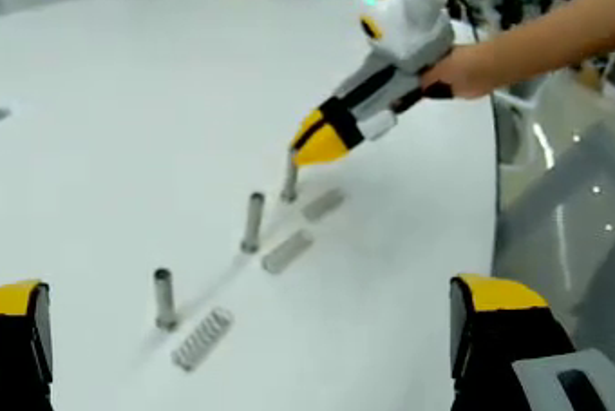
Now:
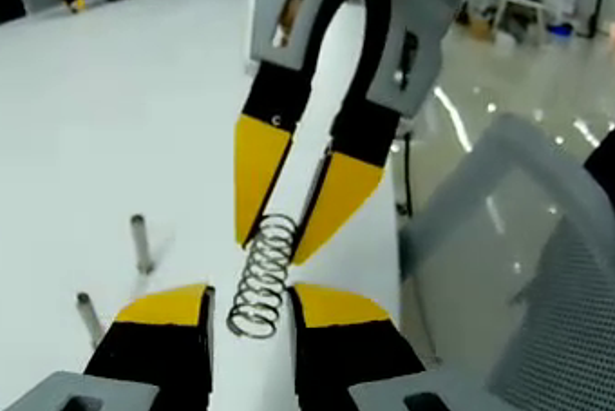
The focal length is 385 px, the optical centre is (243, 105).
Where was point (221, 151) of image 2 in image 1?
hidden
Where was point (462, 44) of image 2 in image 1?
[569, 87]
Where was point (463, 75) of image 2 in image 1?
[566, 119]
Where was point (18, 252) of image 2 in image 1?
[179, 168]
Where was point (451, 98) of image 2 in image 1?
[551, 139]
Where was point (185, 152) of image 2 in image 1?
hidden
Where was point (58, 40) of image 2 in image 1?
[205, 10]
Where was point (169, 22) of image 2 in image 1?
[308, 12]
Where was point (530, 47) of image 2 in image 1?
out of view
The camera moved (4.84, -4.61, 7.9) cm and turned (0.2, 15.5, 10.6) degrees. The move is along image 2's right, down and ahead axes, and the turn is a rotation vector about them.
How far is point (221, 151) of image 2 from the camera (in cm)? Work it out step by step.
Same point in image 1: hidden, so can't triangulate
Depth: about 48.0 cm
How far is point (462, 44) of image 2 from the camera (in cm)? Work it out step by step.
Same point in image 1: (569, 87)
Lens distortion: too large to triangulate
Depth: about 365.2 cm
